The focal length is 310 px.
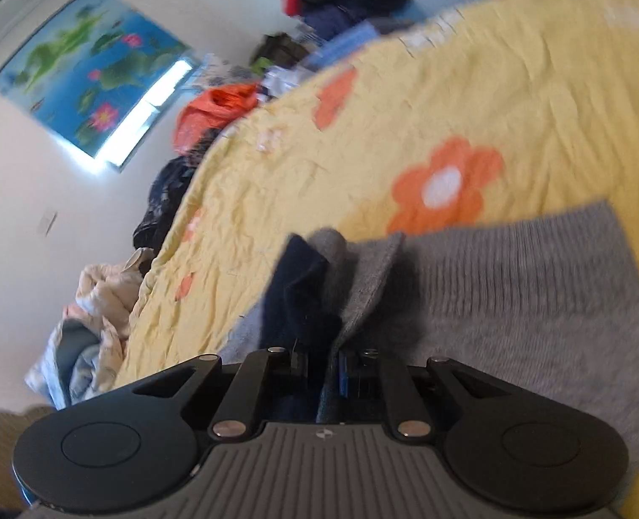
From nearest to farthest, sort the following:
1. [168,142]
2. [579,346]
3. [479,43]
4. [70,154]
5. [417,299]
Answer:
[579,346] < [417,299] < [479,43] < [70,154] < [168,142]

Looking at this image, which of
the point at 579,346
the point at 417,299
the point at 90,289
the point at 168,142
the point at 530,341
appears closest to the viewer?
the point at 579,346

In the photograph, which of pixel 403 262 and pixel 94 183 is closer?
pixel 403 262

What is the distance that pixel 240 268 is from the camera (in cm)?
39.8

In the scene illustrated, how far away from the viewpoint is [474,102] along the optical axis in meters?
0.237

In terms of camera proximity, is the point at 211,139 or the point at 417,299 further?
the point at 211,139

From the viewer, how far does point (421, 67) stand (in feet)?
1.085

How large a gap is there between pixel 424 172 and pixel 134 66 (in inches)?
101.28

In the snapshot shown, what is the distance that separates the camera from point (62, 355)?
615 mm

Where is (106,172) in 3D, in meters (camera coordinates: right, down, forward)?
(-1.504, -0.622, 1.790)

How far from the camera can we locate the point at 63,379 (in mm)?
612

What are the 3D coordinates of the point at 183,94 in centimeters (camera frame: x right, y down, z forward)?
(-106.7, -129.6, 205.6)

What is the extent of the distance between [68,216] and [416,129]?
7.454 feet

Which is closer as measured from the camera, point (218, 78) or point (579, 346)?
point (579, 346)

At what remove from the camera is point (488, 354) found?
138 millimetres

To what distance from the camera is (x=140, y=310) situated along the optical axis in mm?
703

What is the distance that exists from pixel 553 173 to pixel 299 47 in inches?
105.97

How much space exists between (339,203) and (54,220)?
2236mm

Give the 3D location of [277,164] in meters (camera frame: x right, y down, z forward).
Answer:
(-0.067, -0.151, 0.484)

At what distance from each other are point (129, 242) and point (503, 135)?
226.3 centimetres

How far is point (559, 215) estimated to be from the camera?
13.7 cm

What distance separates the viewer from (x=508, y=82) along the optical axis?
0.215m

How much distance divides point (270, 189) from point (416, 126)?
24.0 centimetres
